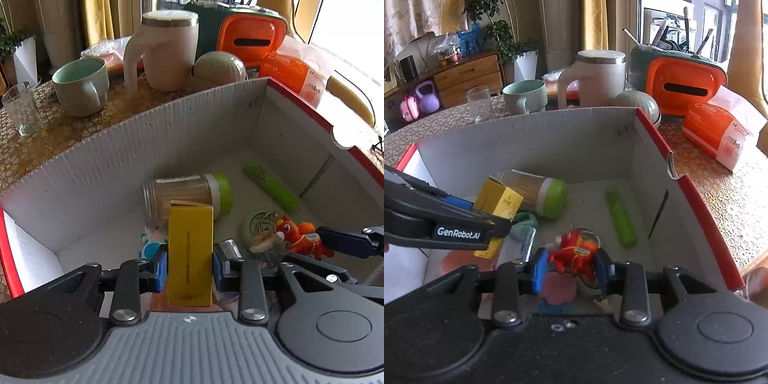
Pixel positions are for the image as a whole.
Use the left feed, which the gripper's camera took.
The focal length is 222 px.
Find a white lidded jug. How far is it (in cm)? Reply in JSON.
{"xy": [162, 50], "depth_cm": 27.3}
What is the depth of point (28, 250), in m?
0.126
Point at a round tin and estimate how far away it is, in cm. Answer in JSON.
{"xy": [259, 224], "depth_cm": 21.0}
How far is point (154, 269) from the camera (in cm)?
10.4
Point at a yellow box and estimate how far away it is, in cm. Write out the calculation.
Pixel: (190, 251)
Edge pixels: (188, 306), (191, 201)
Apparent size = √((191 - 188)² + (306 - 201)²) = 105 px
Physical size ≈ 6.5 cm
Depth = focal length · physical size / apparent size = 222 · 6.5 / 105 = 13.7 cm
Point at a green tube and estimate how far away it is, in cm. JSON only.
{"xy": [271, 186], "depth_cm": 23.8}
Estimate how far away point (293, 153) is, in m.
0.224
